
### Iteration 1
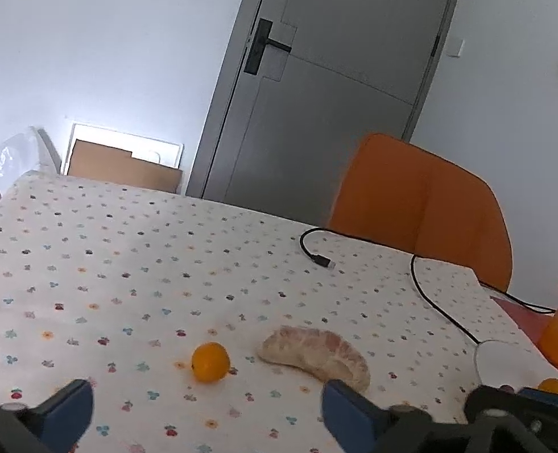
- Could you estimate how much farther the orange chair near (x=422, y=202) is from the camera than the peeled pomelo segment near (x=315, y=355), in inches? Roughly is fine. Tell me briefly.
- Depth difference is 23 in.
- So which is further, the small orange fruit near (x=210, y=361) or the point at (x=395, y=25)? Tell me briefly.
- The point at (x=395, y=25), it's more distant.
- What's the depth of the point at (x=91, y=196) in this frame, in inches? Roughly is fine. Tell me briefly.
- The point at (x=91, y=196) sits about 18 in away.
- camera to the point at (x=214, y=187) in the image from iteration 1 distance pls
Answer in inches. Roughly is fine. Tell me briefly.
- I'd estimate 71 in.
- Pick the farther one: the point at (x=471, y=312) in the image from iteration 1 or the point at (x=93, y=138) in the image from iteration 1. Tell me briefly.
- The point at (x=93, y=138) in the image from iteration 1, by depth.

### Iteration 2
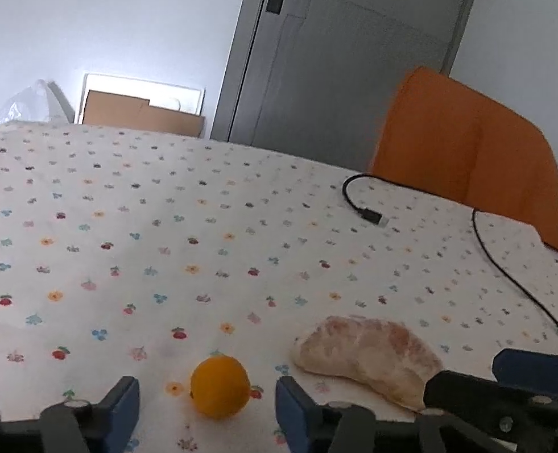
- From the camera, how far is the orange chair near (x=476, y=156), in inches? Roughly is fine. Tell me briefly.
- It's 29 in away.
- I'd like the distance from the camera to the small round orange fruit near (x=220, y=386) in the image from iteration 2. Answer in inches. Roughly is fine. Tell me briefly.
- 6 in, roughly.
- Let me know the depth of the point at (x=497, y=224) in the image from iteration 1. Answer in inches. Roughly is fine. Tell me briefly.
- Maybe 35 in.
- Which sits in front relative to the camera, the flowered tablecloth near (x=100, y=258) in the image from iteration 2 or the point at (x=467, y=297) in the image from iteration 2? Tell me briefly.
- The flowered tablecloth near (x=100, y=258) in the image from iteration 2, I think.
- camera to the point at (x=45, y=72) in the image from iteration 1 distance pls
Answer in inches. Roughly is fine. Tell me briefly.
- 57 in.
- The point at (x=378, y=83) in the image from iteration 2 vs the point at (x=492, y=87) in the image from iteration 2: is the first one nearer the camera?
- no
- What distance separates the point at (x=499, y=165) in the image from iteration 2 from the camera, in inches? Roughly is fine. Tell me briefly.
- About 29 in.
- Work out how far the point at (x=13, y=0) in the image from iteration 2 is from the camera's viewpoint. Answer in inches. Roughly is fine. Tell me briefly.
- Estimated at 48 in.
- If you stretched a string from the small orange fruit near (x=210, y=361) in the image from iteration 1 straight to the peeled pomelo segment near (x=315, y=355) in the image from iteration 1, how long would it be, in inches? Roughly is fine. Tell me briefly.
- 4 in
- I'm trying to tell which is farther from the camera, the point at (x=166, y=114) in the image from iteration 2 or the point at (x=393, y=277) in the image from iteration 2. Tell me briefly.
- The point at (x=166, y=114) in the image from iteration 2, it's more distant.
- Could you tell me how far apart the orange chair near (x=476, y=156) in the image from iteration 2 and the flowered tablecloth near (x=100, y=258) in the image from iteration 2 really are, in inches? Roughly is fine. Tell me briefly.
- 29 in
